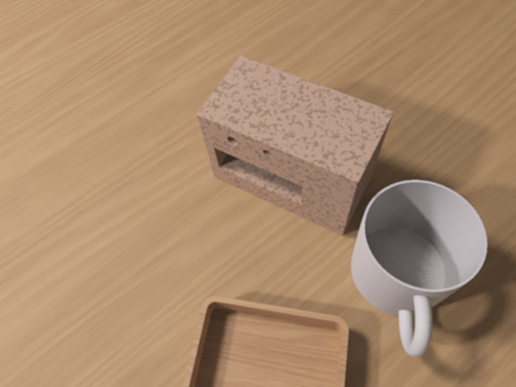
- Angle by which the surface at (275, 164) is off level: 90°
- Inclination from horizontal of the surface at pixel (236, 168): 0°
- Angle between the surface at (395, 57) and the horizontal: 0°
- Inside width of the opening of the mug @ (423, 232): 3 inches
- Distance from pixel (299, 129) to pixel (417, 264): 6 inches
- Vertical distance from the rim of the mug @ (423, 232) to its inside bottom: 3 inches
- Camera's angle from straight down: 28°
